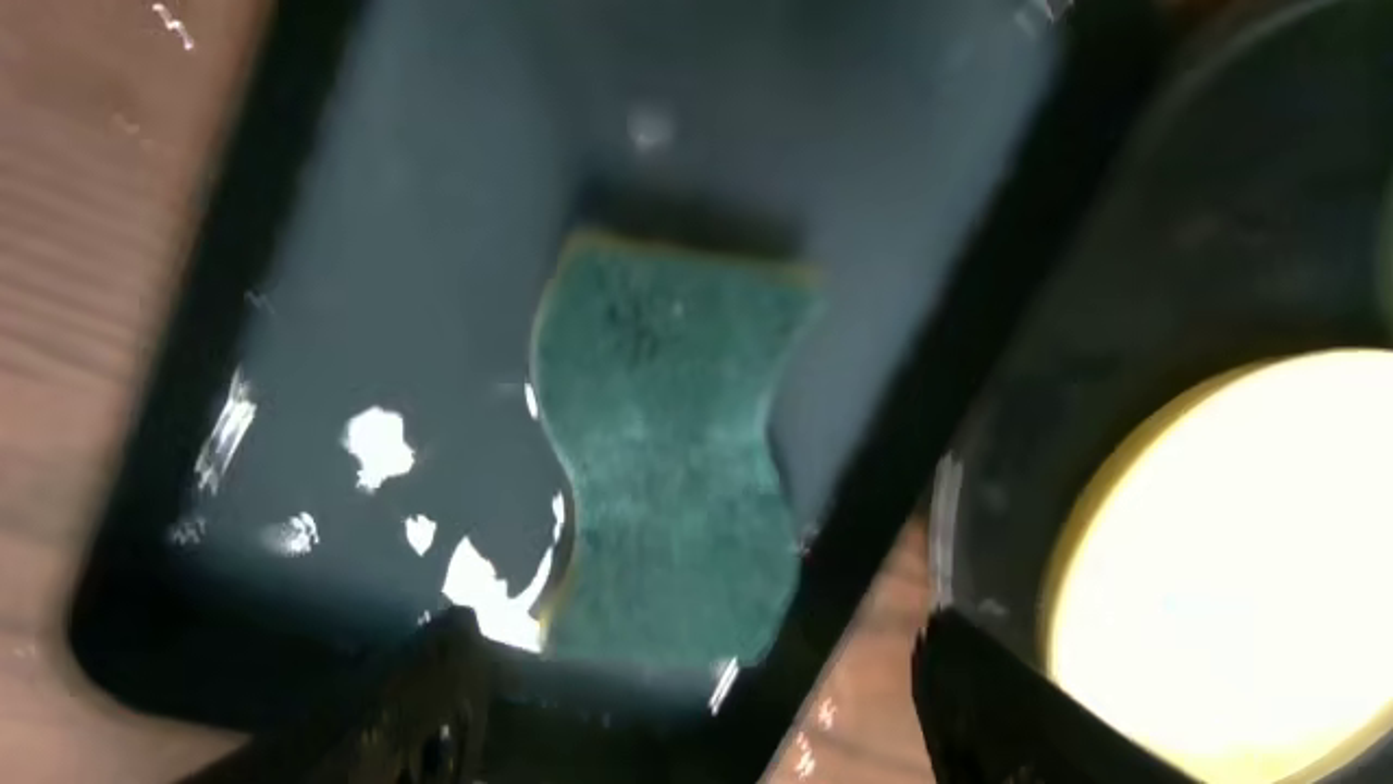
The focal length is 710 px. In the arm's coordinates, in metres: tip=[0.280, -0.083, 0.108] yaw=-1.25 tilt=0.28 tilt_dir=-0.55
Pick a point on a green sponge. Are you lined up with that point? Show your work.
Green sponge: pixel (669, 325)
Where the gripper would land: (624, 426)
Error right in the image ≈ 0.012 m
Error up in the image ≈ 0.027 m
Image right, in the arm's axes = (cos(yaw), sin(yaw)) = (cos(-1.25), sin(-1.25)) = (0.315, -0.949)
Image up, in the arm's axes = (-sin(yaw), cos(yaw)) = (0.949, 0.315)
Move = error right · image right + error up · image up = 0.012 · (0.315, -0.949) + 0.027 · (0.949, 0.315) = (0.029, -0.003) m
Goal = tip + move = (0.280, -0.083) + (0.029, -0.003) = (0.309, -0.086) m
Distance to move = √(0.029² + (-0.003)²) = 0.029 m
Lined up (within 0.02 m)? 0.029 ≥ 0.02, so no
